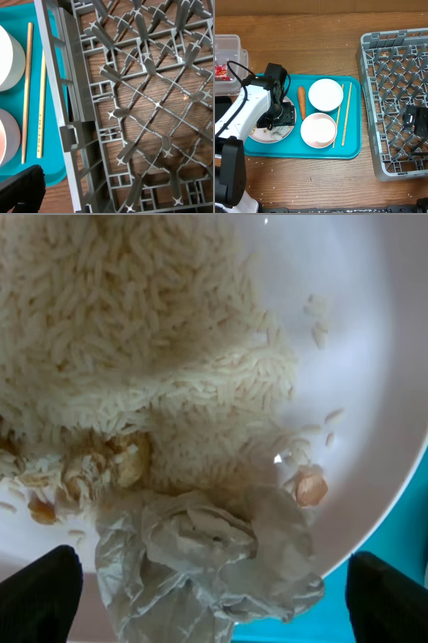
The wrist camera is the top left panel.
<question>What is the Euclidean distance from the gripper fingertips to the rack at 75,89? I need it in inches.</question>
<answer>7.3</answer>
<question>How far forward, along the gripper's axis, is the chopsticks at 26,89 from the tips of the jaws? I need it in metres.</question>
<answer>0.232</answer>
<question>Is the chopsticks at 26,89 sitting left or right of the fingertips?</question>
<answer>left</answer>
